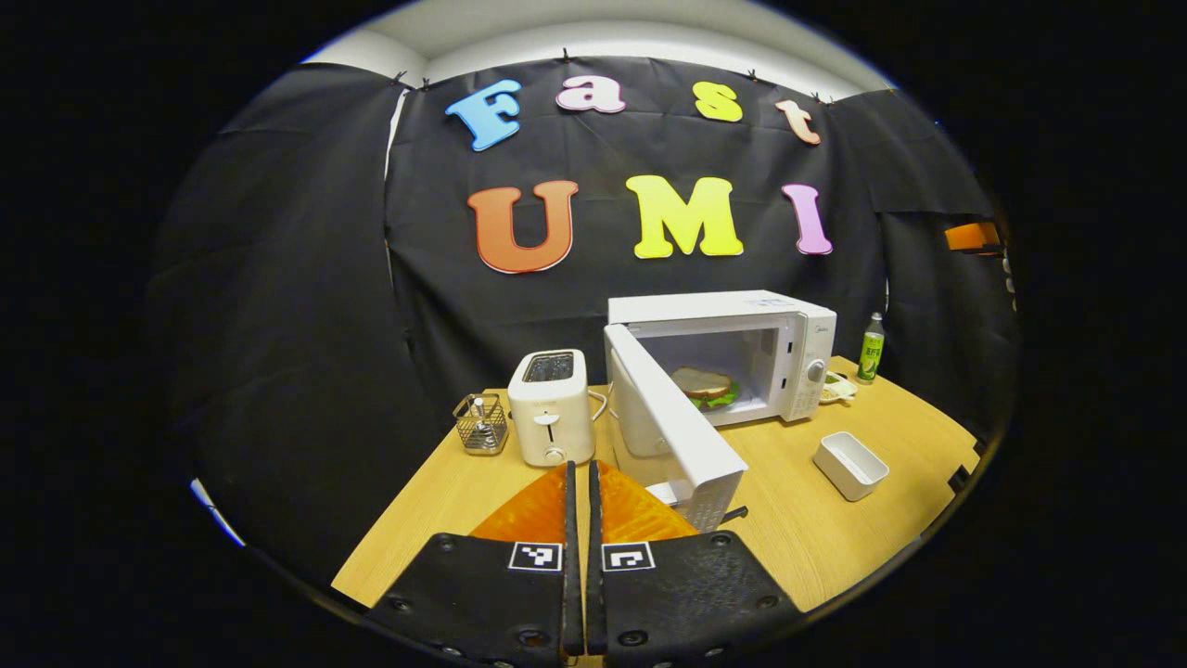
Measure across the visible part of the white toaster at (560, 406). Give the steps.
Real span ≈ 11.7 cm
Edge pixels: (512, 413), (589, 403)
Span in pixels = √((589 − 512)² + (413 − 403)²) = 78 px
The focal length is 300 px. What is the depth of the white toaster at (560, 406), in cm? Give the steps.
Distance = focal length × real span / span in pixels = 300 × 11.7 / 78 = 45.0 cm
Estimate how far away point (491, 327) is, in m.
0.802
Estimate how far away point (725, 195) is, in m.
0.784
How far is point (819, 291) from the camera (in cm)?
81.6
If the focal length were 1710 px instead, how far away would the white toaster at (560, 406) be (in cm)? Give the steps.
Distance = focal length × real span / span in pixels = 1710 × 11.7 / 78 = 256.5 cm
